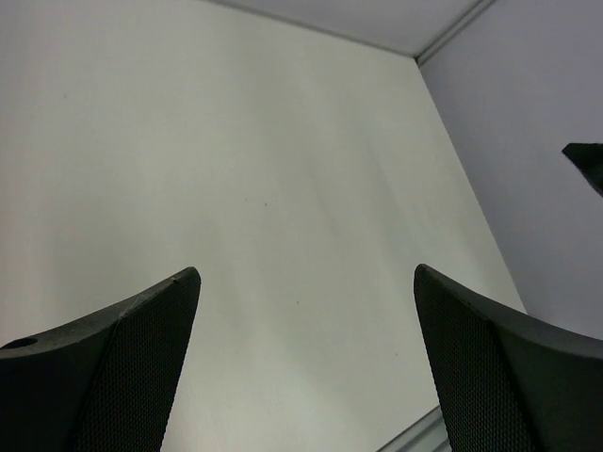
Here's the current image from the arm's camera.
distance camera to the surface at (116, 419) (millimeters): 86
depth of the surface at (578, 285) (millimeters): 773
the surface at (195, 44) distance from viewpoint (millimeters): 535
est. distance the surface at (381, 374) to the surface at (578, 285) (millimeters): 548
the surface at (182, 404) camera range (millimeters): 358
